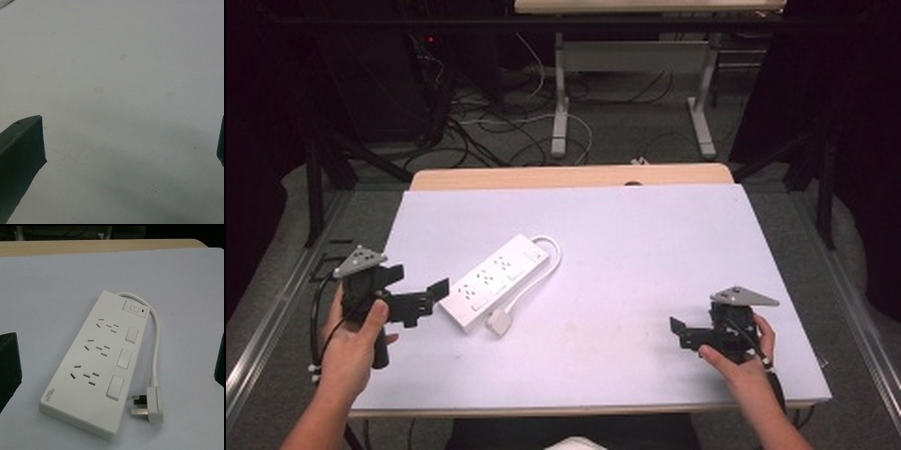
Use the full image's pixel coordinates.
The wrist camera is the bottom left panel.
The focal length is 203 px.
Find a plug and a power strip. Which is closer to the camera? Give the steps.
Plug: pixel (149, 404), depth ≈ 21.9 cm
Power strip: pixel (103, 361), depth ≈ 25.0 cm
Compare the depths: 21.9 < 25.0
Answer: plug
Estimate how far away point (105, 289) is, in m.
0.383
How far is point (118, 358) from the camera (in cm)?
25.7
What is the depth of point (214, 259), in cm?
57.5
